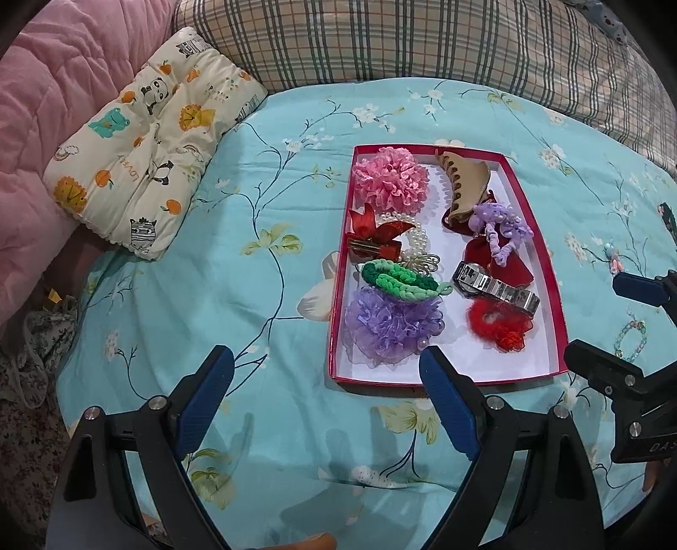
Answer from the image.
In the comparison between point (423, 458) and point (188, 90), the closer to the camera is point (423, 458).
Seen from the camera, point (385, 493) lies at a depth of 134 mm.
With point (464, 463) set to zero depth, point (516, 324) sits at 37 mm.
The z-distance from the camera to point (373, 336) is 192 mm.
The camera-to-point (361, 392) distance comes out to 189 mm.
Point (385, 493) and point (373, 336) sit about 122 mm from each other.
